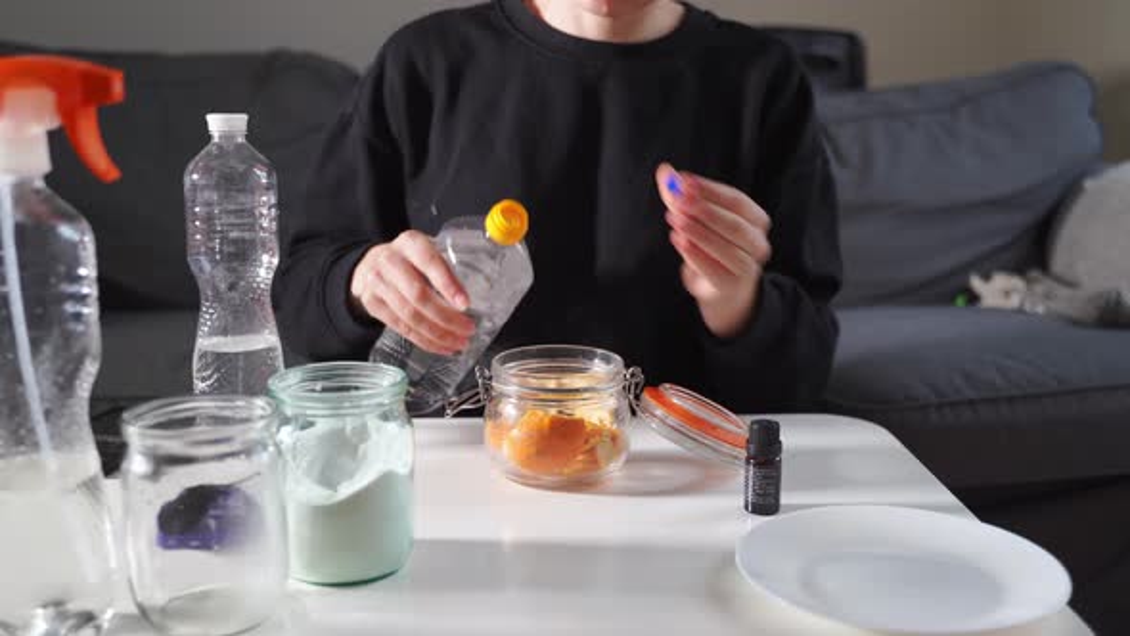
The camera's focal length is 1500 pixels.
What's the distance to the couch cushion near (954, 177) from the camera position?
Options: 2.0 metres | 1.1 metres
2.0 metres
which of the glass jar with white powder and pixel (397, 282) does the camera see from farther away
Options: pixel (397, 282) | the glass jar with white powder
pixel (397, 282)
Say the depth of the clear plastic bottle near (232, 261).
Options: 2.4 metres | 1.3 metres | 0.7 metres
1.3 metres
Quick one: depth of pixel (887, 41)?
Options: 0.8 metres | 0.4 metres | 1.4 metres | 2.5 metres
2.5 metres
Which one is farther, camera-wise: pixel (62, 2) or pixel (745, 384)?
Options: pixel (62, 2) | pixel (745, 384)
pixel (62, 2)
